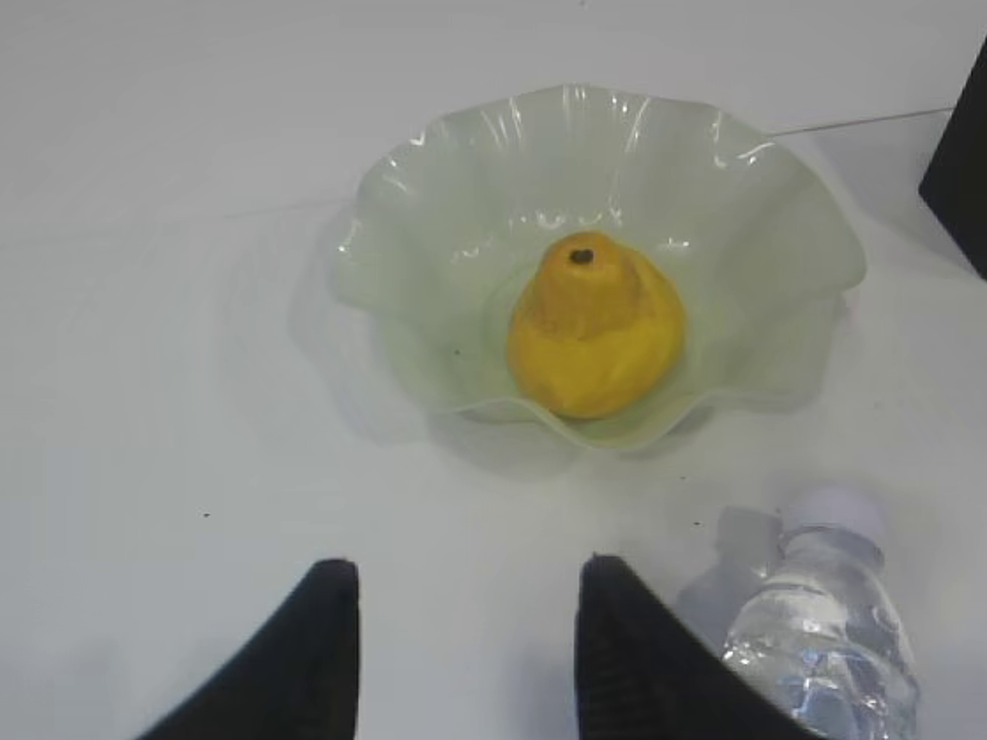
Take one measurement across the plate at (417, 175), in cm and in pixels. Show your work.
Real size ~ 20.9 cm
Opposite edges: (353, 211), (837, 317)
Size in pixels = sqrt((837 - 353)**2 + (317 - 211)**2) = 495 px
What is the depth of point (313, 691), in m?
0.090
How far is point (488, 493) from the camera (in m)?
0.358
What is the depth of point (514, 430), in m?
0.377
